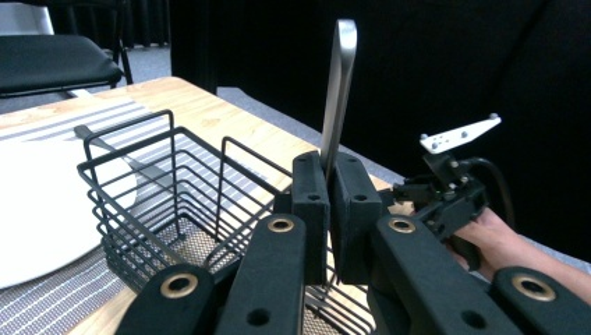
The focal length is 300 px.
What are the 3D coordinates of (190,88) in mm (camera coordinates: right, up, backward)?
(-207, 156, -595)

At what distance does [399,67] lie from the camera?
1138mm

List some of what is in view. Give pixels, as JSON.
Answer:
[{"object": "basket", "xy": [160, 203]}, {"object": "utensil", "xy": [339, 84]}]

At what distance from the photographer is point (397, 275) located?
62 millimetres

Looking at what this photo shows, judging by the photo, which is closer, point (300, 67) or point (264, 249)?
point (264, 249)

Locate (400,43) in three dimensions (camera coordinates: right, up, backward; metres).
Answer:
(0.385, 0.453, -1.104)

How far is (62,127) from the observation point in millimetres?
421

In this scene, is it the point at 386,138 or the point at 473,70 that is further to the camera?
the point at 386,138

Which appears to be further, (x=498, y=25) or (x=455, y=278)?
(x=498, y=25)

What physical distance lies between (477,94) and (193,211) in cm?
105.1

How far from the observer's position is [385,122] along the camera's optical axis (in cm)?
125.2

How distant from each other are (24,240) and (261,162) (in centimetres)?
27.4

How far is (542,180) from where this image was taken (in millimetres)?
1026

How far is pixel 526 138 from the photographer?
1003 mm

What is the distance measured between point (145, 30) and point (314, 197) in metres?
2.620

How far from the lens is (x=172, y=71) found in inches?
58.68

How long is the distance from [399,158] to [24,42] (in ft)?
4.624

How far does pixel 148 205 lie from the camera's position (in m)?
0.340
